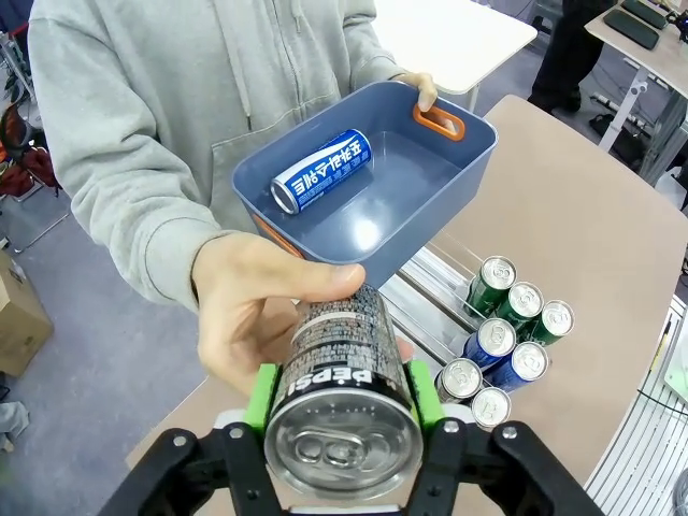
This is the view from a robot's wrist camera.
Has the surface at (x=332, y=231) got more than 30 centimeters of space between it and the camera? yes
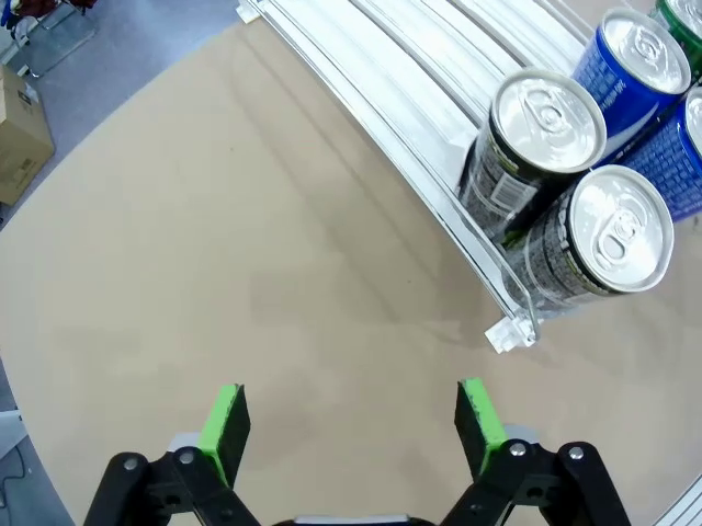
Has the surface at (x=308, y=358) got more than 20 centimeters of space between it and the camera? yes
